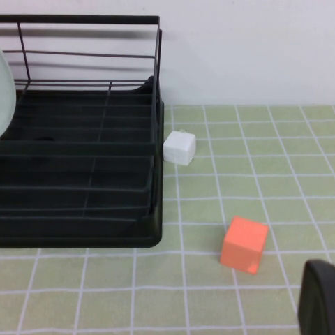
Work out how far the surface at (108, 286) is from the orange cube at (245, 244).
about 141 millimetres
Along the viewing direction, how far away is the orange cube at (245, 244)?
about 418 millimetres
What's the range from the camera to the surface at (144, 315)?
about 394 millimetres
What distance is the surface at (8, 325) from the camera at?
about 379 millimetres
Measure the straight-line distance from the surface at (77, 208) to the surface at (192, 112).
about 279 millimetres
